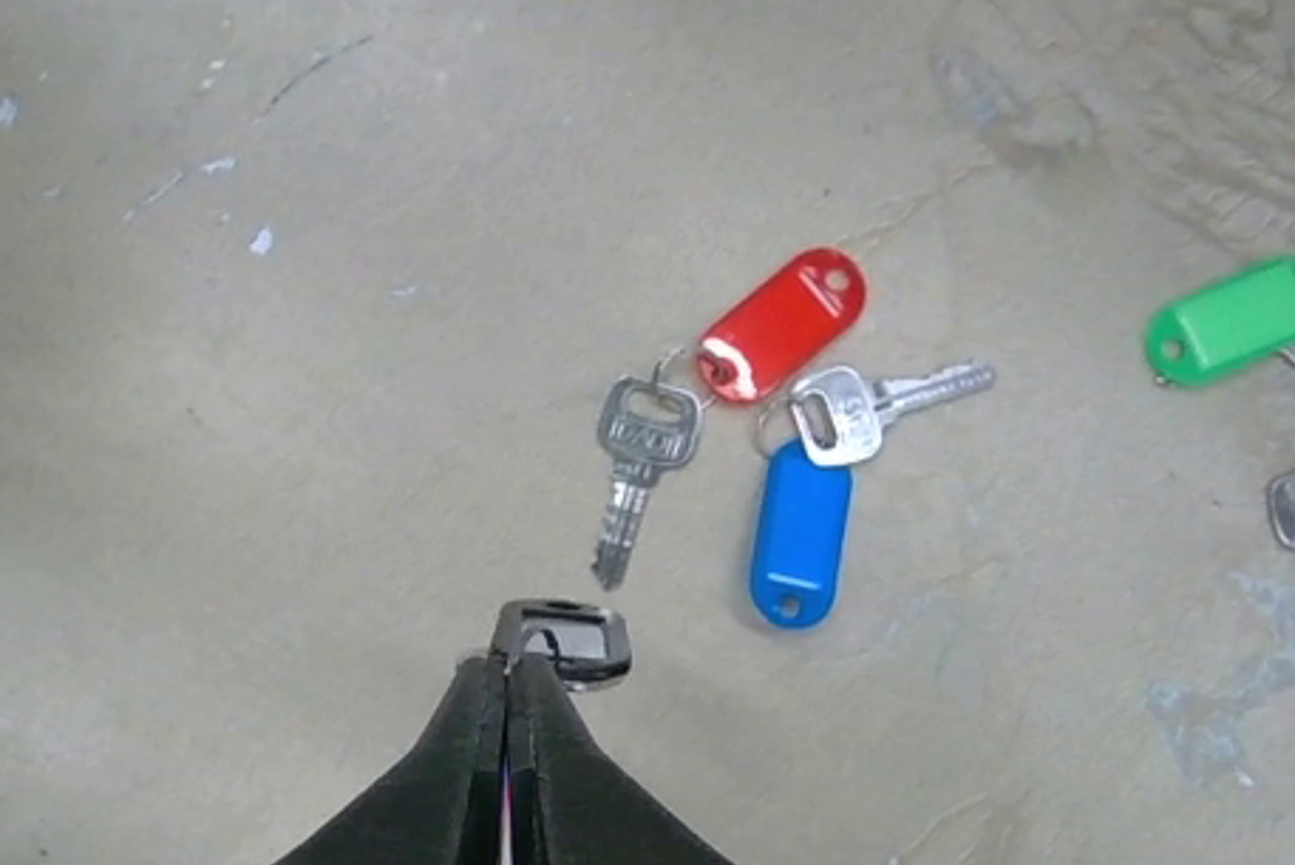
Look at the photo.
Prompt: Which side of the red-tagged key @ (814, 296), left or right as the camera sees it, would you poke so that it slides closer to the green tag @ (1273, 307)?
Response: Left.

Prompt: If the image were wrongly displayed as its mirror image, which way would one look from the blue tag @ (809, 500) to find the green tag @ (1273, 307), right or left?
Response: Left.

